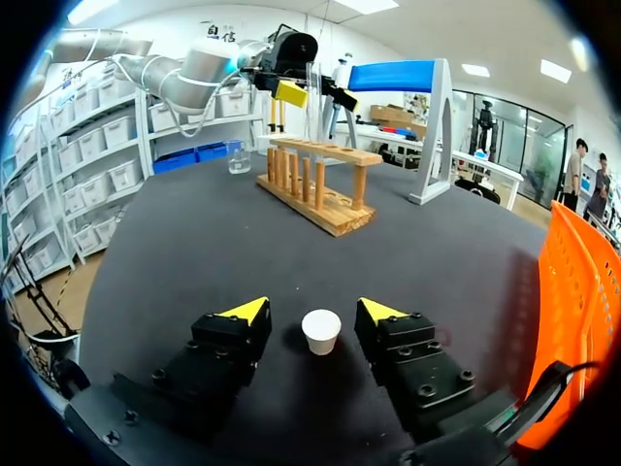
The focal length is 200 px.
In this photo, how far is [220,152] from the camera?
5.215 feet

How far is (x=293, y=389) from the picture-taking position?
0.085 metres

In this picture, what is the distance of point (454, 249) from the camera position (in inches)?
7.57

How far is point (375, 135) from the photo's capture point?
199.2cm

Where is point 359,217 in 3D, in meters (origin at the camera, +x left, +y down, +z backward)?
(-0.053, -0.011, -0.238)

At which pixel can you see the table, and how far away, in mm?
[244, 244], 211 mm

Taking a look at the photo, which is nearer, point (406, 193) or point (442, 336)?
point (442, 336)

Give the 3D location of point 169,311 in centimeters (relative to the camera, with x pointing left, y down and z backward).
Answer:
(11.7, 6.8, -12.4)

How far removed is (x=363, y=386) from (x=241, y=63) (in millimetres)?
496

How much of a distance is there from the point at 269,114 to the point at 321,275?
6.517ft

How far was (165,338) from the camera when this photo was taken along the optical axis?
10.2cm

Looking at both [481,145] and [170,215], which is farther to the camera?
[481,145]

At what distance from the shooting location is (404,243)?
20.9 centimetres

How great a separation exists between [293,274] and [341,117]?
10.644ft

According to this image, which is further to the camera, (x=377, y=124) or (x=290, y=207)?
(x=377, y=124)

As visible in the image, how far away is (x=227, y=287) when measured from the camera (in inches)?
6.06

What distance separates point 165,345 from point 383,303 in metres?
0.164

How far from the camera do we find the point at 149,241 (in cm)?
20.9
